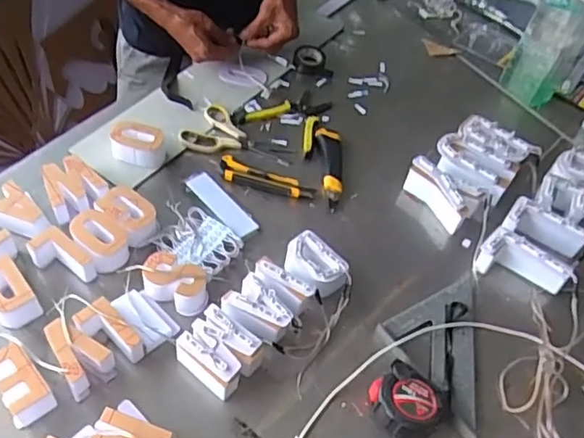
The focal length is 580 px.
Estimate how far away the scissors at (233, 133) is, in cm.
95.9
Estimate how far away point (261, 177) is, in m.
0.901
